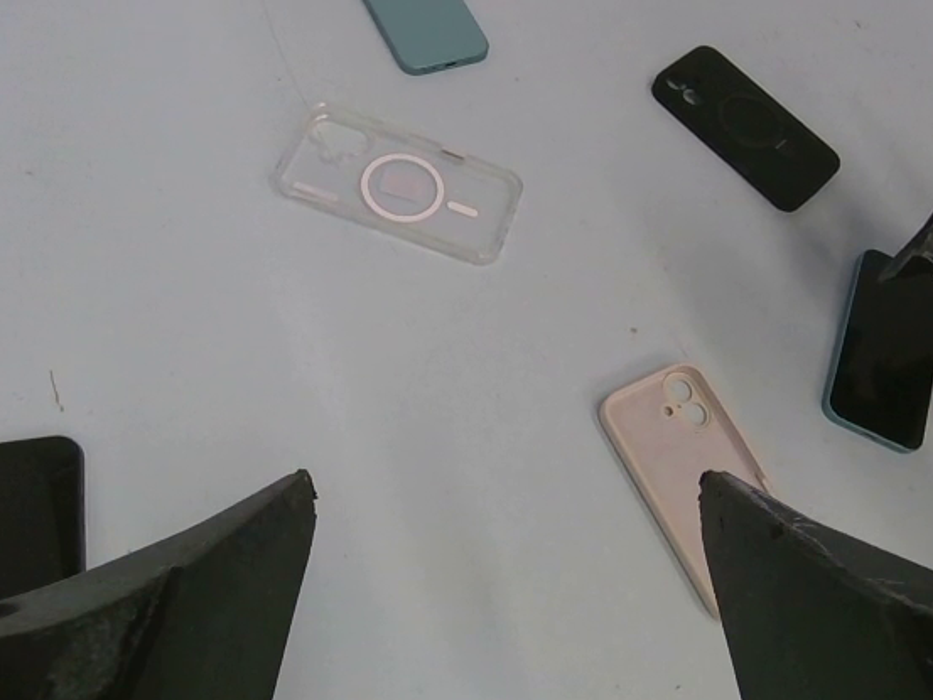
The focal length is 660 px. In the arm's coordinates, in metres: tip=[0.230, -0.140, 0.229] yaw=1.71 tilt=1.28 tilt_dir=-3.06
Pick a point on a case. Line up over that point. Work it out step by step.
Case: at (355, 167)
Going straight down, the gripper lands at: (434, 601)
Gap right in the picture ≈ -0.064 m
Gap up in the picture ≈ 0.278 m
Picture right, in the arm's axes = (cos(yaw), sin(yaw)) = (cos(1.71), sin(1.71)) = (-0.139, 0.990)
Picture up, in the arm's axes = (-sin(yaw), cos(yaw)) = (-0.990, -0.139)
Move = gap right * picture right + gap up * picture up = -0.064 * (-0.139, 0.990) + 0.278 * (-0.990, -0.139) = (-0.266, -0.102) m
Goal = tip + move = (0.230, -0.140) + (-0.266, -0.102) = (-0.036, -0.242) m
Distance to move = sqrt((-0.266)^2 + (-0.102)^2) = 0.285 m
Lined up already (within 0.02 m)? 0.285 >= 0.02, so no
